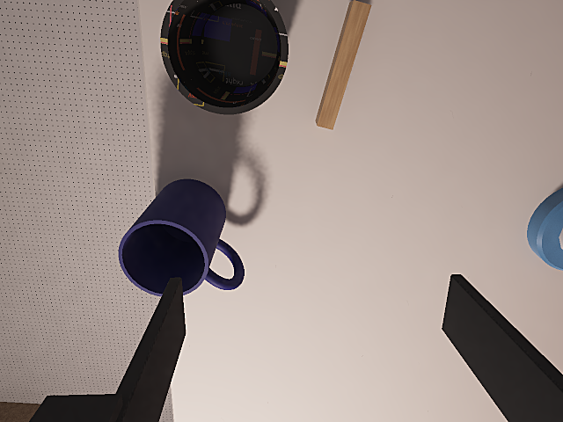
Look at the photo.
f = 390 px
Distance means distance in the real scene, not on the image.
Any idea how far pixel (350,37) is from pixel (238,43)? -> roughly 9.1 cm
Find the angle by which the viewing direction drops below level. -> roughly 66°
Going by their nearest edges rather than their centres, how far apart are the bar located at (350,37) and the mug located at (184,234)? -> roughly 11.8 cm
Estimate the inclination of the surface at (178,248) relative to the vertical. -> roughly 0°
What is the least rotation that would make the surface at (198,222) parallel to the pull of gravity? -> roughly 0°
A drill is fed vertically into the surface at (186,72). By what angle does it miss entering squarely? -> roughly 88°
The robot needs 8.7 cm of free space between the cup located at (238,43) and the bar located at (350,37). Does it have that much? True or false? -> false
